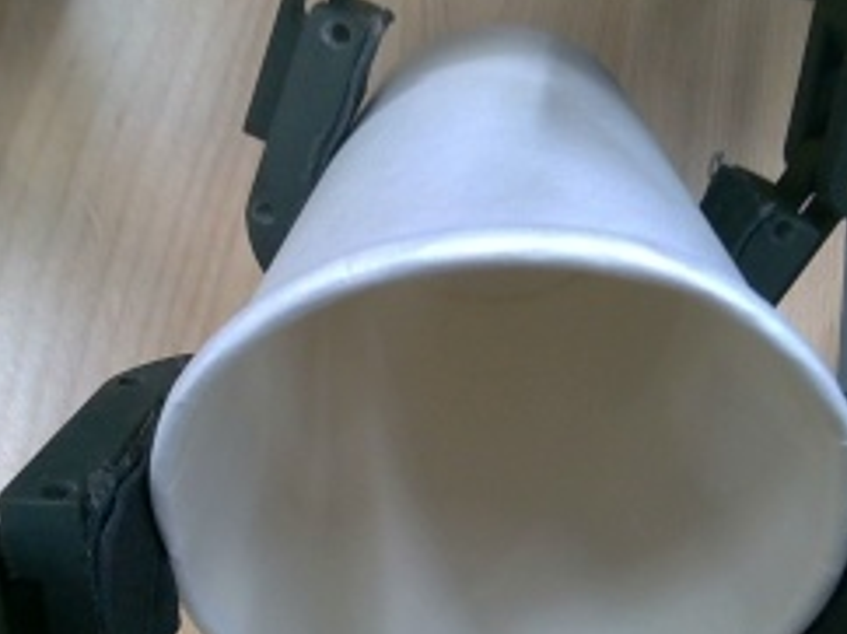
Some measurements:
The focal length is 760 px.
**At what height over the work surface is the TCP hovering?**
7 cm

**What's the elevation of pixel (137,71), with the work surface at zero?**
0 cm

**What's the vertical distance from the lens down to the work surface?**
18 cm

